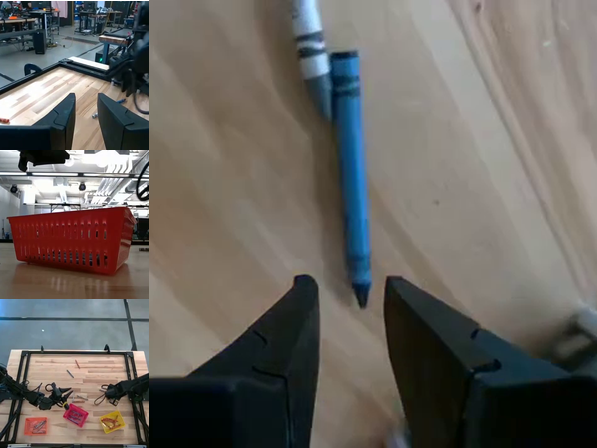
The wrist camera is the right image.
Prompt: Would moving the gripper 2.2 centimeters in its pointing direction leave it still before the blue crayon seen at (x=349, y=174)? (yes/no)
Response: yes

